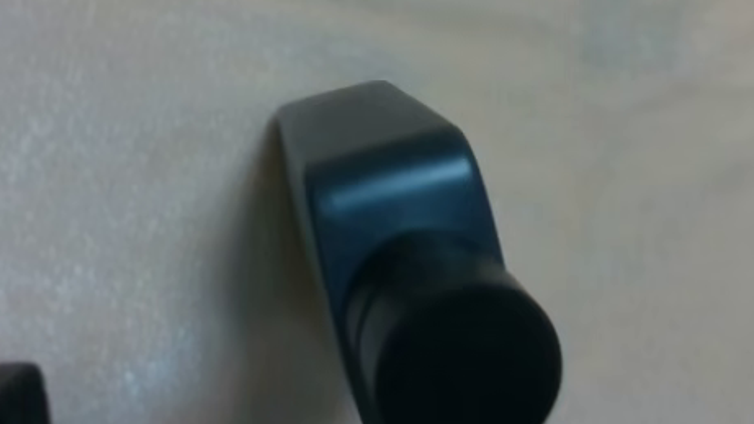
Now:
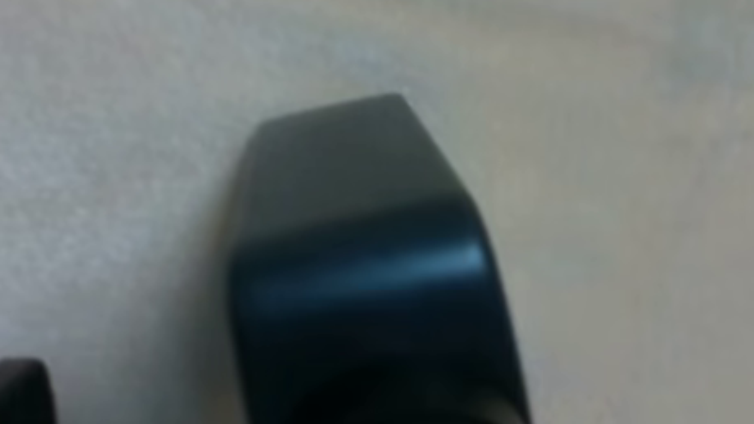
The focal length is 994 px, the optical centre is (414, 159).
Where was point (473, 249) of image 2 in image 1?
[464, 160]
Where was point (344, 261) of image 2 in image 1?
[381, 171]
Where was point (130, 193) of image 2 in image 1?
[178, 166]
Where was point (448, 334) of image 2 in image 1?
[452, 215]
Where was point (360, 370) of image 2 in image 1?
[397, 240]
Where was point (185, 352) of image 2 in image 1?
[223, 290]
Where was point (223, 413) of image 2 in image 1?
[254, 338]
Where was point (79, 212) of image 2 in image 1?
[139, 182]
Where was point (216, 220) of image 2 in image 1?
[245, 184]
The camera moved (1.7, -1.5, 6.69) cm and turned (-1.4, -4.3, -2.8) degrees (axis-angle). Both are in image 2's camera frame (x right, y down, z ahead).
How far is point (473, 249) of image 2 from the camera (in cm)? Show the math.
In image 1: (464, 160)
Lens distortion: small
With the camera's turn undone = (464, 160) rotated by (1.4, 4.3, 2.8) degrees = (540, 140)
Disparity in y = 140 − 249 = -109 px
Pixels from centre = 140 − 159 = -19 px
Depth = (focal length × move down − pixels from centre × move ahead) ÷ disparity = (994 × (-1.5) − (-19) × 6.69) ÷ (-109) = (-1491 − (-127.11)) ÷ (-109) = -1363.89 ÷ (-109) = 12.5 cm
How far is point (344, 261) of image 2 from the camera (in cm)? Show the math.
In image 1: (381, 171)
Lens distortion: small
With the camera's turn undone = (381, 171) rotated by (1.4, 4.3, 2.8) degrees = (456, 147)
Disparity in y = 147 − 261 = -114 px
Pixels from centre = 147 − 159 = -12 px
Depth = (focal length × move down − pixels from centre × move ahead) ÷ disparity = (994 × (-1.5) − (-12) × 6.69) ÷ (-114) = (-1491 − (-80.28)) ÷ (-114) = -1410.72 ÷ (-114) = 12.4 cm
